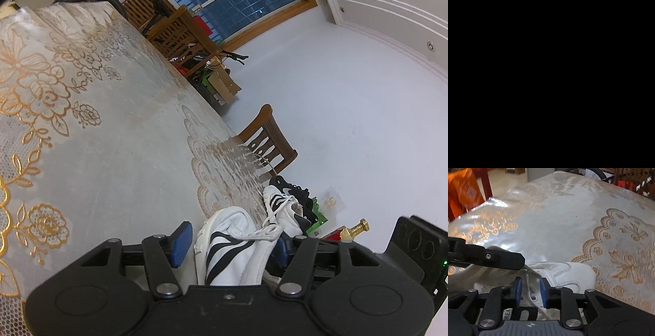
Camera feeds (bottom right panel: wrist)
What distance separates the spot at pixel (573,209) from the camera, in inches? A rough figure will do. 15 in.
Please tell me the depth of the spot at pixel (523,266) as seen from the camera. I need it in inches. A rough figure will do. 6 in.
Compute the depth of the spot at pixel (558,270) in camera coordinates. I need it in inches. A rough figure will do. 8 in.
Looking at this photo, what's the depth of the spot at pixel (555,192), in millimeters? 472 mm.
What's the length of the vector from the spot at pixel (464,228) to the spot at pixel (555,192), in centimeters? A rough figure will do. 31 cm.
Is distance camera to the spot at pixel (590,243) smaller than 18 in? Yes.
